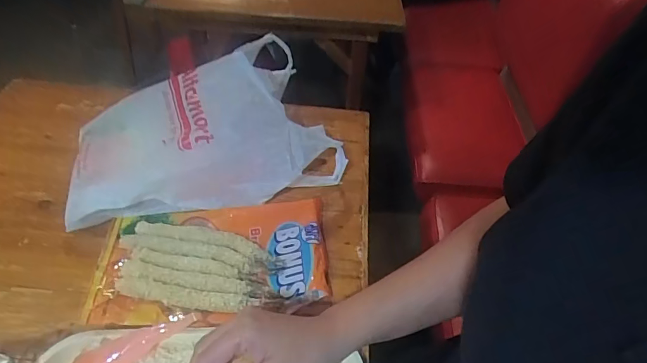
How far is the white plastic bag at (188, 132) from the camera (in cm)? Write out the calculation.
Edges: (64, 213), (342, 143)
Actual size ≈ 37.9 cm
Size in pixels = sqrt((342 - 64)^2 + (213 - 143)^2) = 287 px
Focal length ≈ 420 px
Distance = focal length * actual size / size in pixels = 420 * 37.9 / 287 = 55.5 cm
